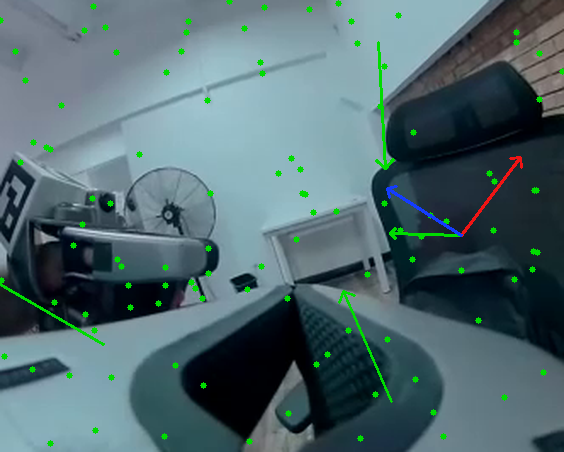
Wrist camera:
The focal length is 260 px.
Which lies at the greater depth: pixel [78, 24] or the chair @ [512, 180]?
Pixel [78, 24]
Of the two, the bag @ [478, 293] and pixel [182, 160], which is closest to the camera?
The bag @ [478, 293]
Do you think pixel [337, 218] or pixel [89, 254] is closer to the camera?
Pixel [89, 254]
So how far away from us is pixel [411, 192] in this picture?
1.9 ft
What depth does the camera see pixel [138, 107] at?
7.0 ft
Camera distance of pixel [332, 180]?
7.2 ft
